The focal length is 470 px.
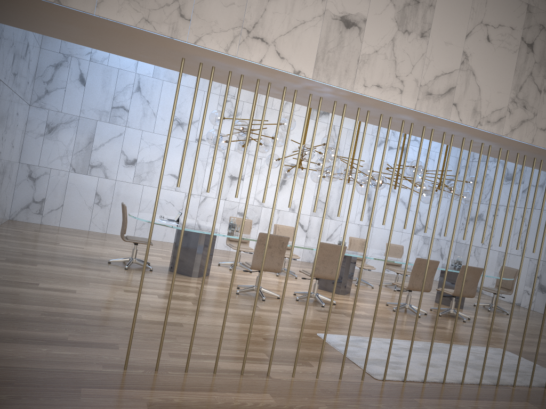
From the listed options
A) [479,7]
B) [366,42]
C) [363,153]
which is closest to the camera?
[366,42]

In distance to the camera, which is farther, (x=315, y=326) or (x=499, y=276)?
(x=499, y=276)

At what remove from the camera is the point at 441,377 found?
16.0 feet

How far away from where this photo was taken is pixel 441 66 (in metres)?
4.13

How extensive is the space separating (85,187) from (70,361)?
7688mm

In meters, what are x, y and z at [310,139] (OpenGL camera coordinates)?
(0.98, 1.71, -12.46)

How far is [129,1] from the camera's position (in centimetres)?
321

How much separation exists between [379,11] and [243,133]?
3929 millimetres

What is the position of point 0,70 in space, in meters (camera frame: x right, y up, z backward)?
(-4.03, 1.99, -7.01)

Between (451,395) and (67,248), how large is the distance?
6.51 m

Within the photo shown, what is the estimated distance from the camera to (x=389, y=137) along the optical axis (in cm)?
1329

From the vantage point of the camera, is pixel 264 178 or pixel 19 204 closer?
pixel 19 204

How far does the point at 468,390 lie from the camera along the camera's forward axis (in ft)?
15.5

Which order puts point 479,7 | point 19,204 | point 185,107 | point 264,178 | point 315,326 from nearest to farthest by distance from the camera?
1. point 479,7
2. point 315,326
3. point 19,204
4. point 185,107
5. point 264,178

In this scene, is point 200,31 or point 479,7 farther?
point 479,7

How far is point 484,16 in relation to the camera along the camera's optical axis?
14.0 feet

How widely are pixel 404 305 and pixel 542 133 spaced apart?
14.6 feet

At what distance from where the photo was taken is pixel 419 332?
687cm

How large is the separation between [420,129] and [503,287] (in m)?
7.26

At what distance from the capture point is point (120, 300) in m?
5.59

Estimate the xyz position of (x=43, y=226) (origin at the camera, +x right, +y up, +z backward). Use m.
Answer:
(-4.92, -0.47, -10.14)

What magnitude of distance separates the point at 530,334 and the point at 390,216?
18.5 feet

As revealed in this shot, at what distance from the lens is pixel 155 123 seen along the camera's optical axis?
11.1 m
